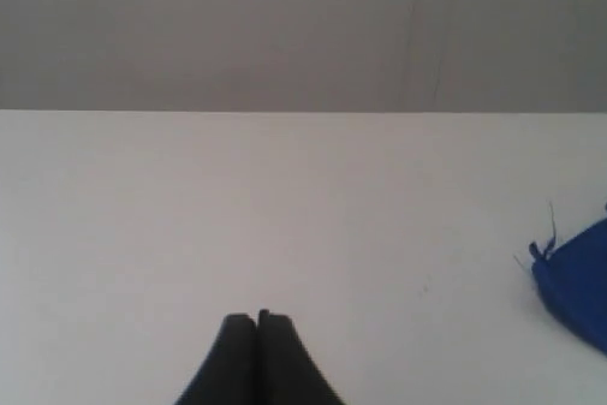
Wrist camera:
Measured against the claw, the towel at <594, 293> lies right.
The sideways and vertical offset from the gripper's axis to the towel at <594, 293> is 24.1 centimetres right and 13.7 centimetres down.
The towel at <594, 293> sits 41.9 centimetres from the camera.
